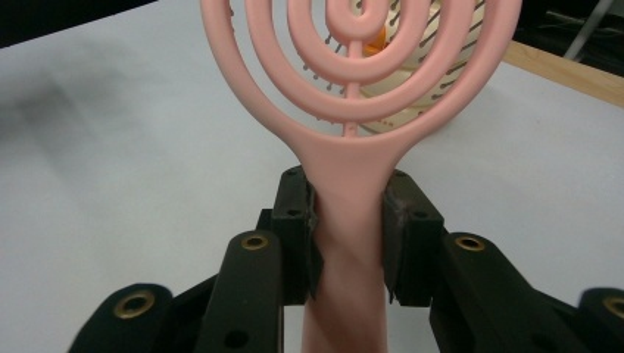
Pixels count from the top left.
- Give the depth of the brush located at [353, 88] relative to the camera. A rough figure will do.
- Around 0.08 m.
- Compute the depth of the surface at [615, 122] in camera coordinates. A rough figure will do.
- Around 0.28 m.
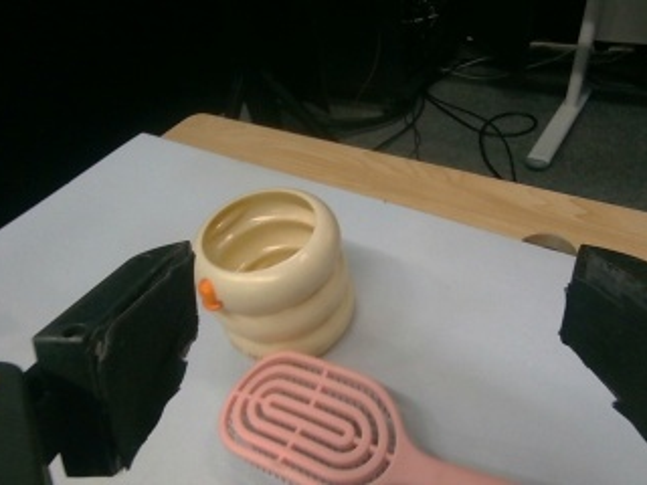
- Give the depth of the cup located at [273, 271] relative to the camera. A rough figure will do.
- Around 0.27 m.
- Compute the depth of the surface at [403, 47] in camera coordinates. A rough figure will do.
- Around 1.58 m.
